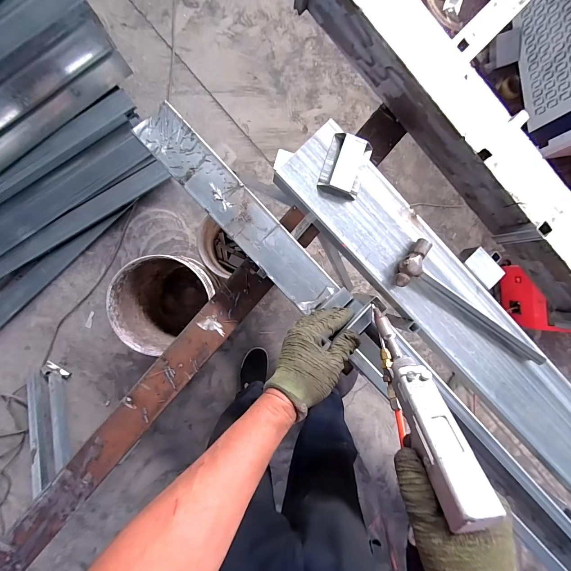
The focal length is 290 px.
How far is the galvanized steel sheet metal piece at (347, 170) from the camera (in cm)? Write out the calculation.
Opposite edges: (356, 135), (334, 195)
Real size ≈ 11.4 cm
Apparent size = √((356 − 334)² + (195 − 135)²) = 64 px
Depth = focal length × real size ÷ apparent size = 290 × 11.4 ÷ 64 = 51.7 cm
